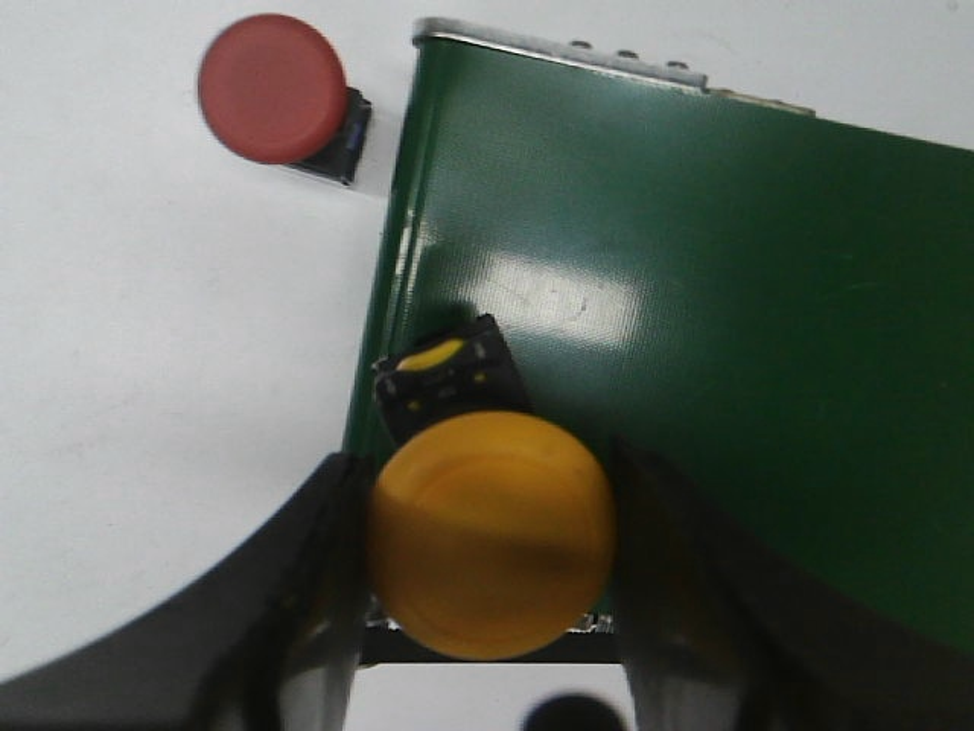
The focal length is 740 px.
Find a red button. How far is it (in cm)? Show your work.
Pixel: (271, 76)
Endpoints: (198, 88), (346, 88)
Size in pixels = 346 - 198 = 148 px
Actual size: about 3.7 cm
Depth = focal length * actual size / size in pixels = 740 * 3.7 / 148 = 18.5 cm
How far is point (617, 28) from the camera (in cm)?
27.2
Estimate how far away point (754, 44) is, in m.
0.276
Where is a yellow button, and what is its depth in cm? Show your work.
Pixel: (492, 513)
Endpoints: (491, 411), (491, 658)
Size in pixels = 658 - 411 = 247 px
Actual size: about 3.8 cm
Depth = focal length * actual size / size in pixels = 740 * 3.8 / 247 = 11.4 cm
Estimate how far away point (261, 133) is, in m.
0.194
